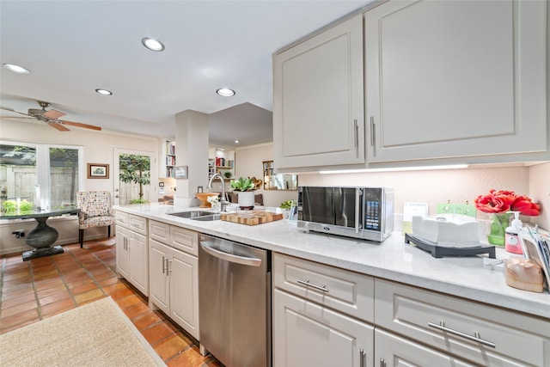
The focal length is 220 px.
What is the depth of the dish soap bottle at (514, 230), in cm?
98.6
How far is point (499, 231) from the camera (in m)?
1.08
